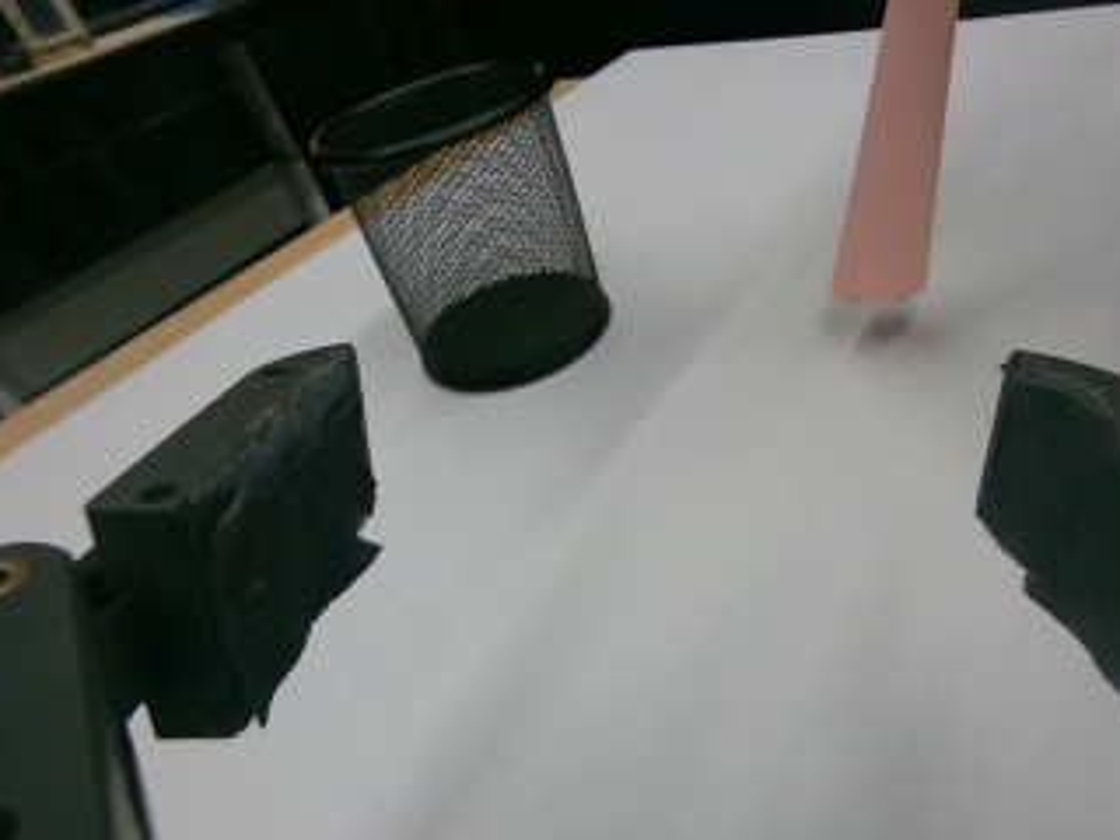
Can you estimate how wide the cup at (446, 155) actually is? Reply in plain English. The cup at (446, 155) is roughly 7.6cm across.
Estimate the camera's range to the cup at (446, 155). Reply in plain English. In camera coordinates, the cup at (446, 155) has a depth of 24.4cm.
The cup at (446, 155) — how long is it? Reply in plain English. The length of the cup at (446, 155) is about 12.8cm.
